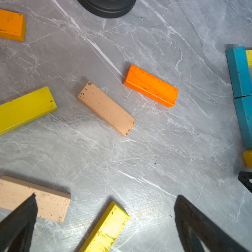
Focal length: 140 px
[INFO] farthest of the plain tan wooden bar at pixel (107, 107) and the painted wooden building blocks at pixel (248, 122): the painted wooden building blocks
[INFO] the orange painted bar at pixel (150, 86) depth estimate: 22 cm
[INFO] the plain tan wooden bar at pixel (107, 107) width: 3 cm
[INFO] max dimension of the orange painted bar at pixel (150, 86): 9 cm
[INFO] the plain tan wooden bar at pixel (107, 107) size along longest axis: 9 cm
